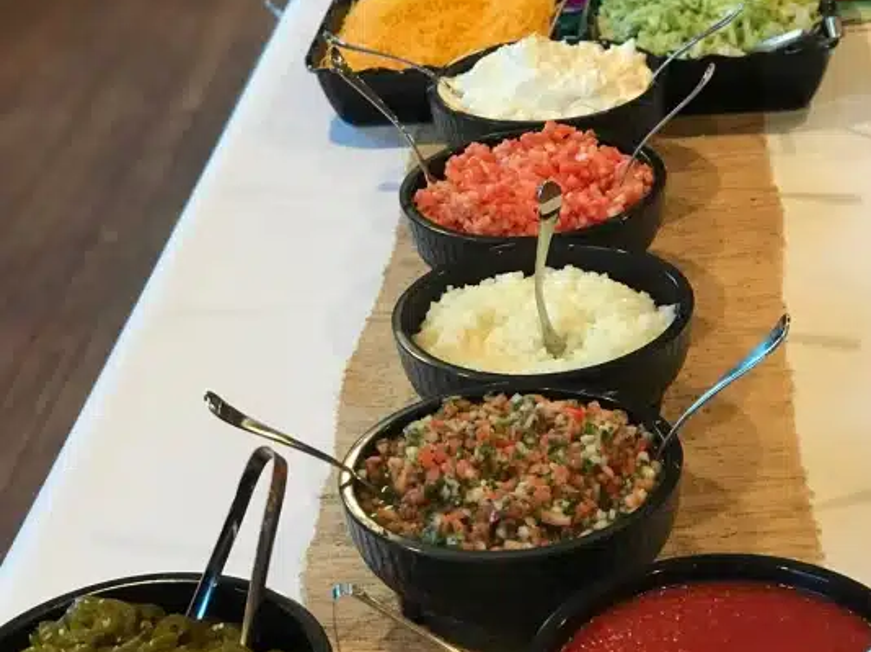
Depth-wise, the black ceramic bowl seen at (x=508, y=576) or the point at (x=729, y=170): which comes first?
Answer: black ceramic bowl seen at (x=508, y=576)
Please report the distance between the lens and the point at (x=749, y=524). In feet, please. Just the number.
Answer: 6.5
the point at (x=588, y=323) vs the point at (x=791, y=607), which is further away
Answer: point at (x=588, y=323)
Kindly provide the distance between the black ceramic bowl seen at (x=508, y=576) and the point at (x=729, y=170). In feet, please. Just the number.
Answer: 2.5
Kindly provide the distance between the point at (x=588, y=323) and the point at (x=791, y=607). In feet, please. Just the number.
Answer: 1.3
